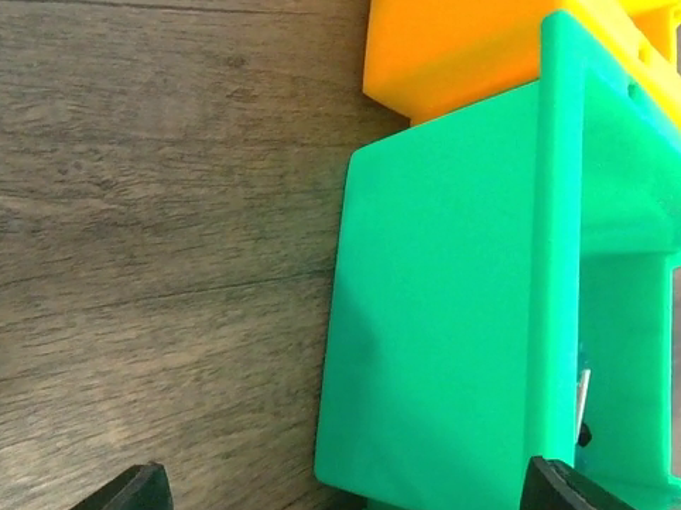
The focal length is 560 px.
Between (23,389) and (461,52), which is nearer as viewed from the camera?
(23,389)

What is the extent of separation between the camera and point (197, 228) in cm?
14.5

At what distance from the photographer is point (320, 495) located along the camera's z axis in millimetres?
160

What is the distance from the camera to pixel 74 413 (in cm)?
12.0

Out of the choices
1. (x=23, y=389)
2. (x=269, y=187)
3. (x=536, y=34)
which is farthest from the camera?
(x=269, y=187)

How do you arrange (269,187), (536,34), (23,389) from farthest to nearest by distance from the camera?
(269,187)
(536,34)
(23,389)

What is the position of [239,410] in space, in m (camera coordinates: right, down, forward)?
(-0.027, 0.042, 0.146)

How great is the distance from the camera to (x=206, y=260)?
5.72 inches

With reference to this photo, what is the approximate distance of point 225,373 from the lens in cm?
14.5

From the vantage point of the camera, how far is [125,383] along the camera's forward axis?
12.8 cm

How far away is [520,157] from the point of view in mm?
125

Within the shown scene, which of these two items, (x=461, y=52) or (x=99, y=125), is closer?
(x=99, y=125)

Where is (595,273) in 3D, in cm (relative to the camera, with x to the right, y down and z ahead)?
(11.6, 0.8, 25.0)

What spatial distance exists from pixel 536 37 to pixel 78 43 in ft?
0.353

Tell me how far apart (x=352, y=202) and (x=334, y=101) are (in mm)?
35

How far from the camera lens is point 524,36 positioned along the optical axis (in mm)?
138

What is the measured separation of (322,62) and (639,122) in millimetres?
94

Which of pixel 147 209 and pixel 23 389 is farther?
pixel 147 209

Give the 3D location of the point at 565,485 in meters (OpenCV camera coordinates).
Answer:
(0.033, 0.033, 0.077)

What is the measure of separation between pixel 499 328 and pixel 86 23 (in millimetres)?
118

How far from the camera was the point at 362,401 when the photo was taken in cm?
14.8

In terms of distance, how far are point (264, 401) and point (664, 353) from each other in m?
0.177

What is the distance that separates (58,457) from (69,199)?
57 millimetres
